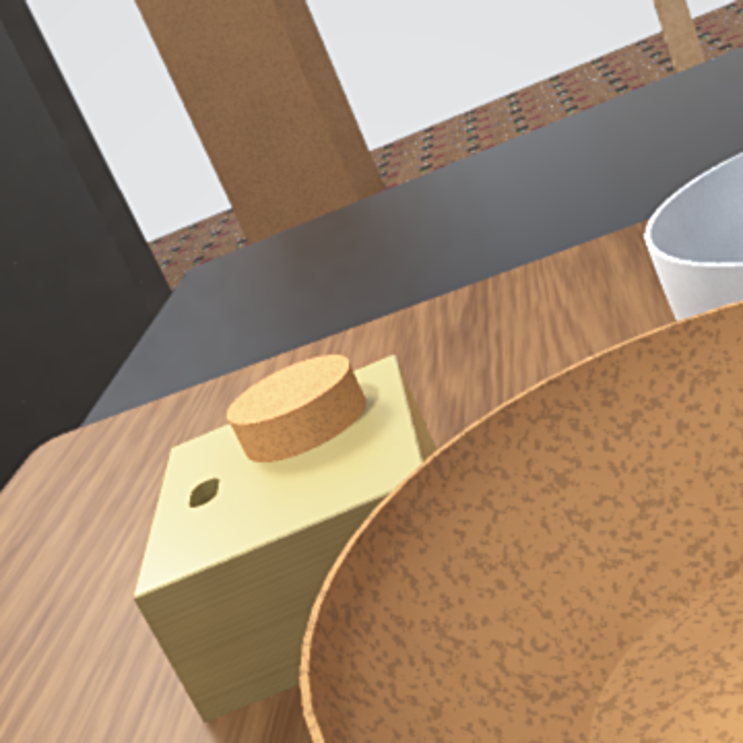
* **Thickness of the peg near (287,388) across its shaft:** 1.5in
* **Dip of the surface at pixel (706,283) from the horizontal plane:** 89 degrees
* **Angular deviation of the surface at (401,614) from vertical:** 35 degrees
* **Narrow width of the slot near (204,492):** 0.3in
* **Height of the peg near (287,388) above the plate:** 0.5in
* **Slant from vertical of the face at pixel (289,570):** 0 degrees
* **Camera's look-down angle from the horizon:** 19 degrees
